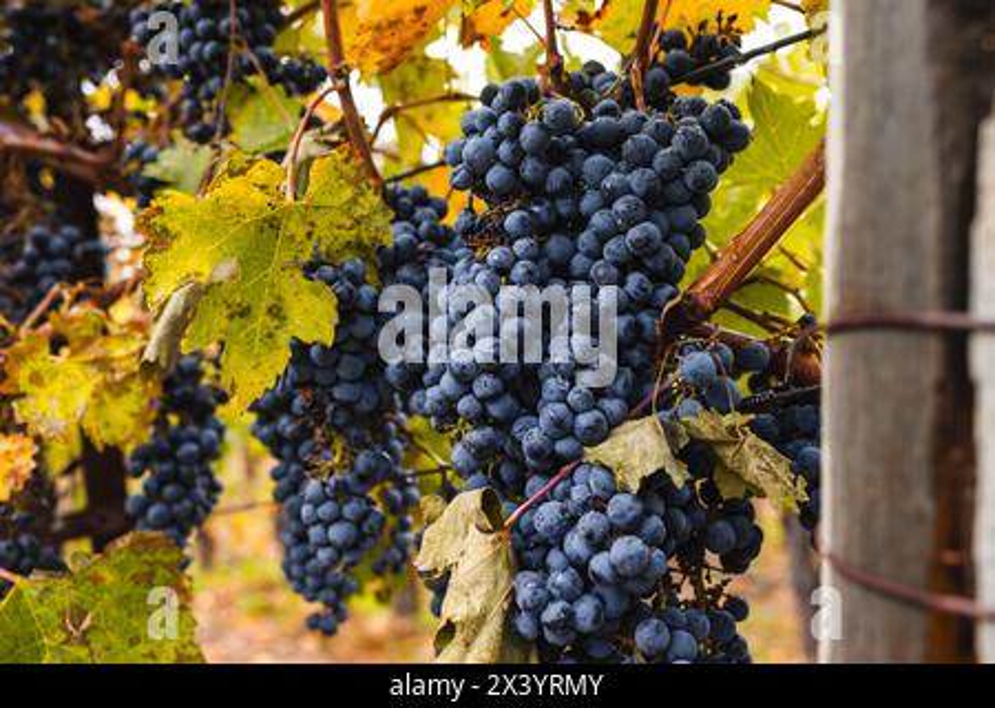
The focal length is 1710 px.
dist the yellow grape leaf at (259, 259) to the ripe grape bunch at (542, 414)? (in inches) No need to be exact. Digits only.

7

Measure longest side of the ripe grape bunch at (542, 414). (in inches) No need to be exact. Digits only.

10

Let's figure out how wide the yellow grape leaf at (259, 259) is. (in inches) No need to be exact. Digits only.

5

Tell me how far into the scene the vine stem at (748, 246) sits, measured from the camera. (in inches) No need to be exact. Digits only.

28

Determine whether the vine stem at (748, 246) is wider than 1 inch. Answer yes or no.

no

